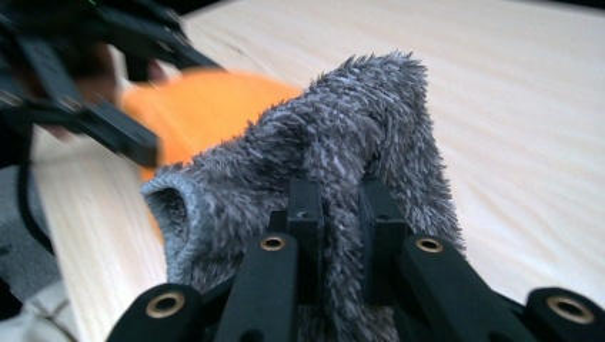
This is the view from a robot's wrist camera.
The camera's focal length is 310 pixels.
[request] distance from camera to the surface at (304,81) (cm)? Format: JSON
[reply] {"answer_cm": 34.7}
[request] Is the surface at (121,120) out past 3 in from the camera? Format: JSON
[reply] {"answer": true}
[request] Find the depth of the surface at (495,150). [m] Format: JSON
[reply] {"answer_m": 0.245}
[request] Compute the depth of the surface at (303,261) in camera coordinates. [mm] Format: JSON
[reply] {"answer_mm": 74}
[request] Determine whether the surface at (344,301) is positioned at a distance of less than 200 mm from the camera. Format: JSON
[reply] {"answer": true}
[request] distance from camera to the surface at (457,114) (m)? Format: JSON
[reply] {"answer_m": 0.279}
